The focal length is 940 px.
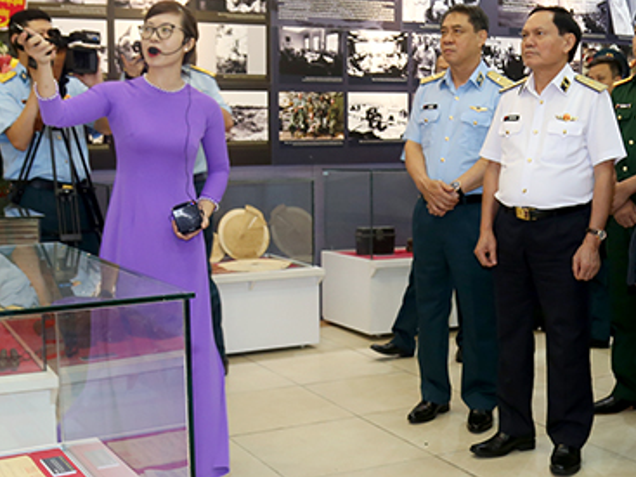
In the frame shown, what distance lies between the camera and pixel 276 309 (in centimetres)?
563

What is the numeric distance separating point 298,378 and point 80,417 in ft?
11.1

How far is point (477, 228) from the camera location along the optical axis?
13.5ft

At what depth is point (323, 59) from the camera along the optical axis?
6748 mm

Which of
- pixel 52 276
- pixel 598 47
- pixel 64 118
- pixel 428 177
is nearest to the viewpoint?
pixel 52 276

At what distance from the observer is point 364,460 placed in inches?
150

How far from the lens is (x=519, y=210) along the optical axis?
3622 millimetres

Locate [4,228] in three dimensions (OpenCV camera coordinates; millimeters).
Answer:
(-887, -30, 2685)

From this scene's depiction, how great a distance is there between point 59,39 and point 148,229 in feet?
2.73

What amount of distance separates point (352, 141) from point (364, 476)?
12.2 ft

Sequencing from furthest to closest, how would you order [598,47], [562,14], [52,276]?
1. [598,47]
2. [562,14]
3. [52,276]

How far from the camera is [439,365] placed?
428 cm

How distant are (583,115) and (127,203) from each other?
1.72 metres

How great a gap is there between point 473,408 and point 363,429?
19.9 inches

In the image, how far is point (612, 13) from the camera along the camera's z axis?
7828 mm

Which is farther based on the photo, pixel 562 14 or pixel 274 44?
pixel 274 44

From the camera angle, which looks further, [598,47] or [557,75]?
[598,47]

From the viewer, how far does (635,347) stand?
446 cm

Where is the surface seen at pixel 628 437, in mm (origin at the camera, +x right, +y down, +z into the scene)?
(1370, 879, 4106)

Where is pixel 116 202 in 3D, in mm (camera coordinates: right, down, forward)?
(-688, -125, 3240)

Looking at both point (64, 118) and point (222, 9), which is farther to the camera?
point (222, 9)

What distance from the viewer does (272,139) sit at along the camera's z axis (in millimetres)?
6642

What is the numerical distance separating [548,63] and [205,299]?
159 cm
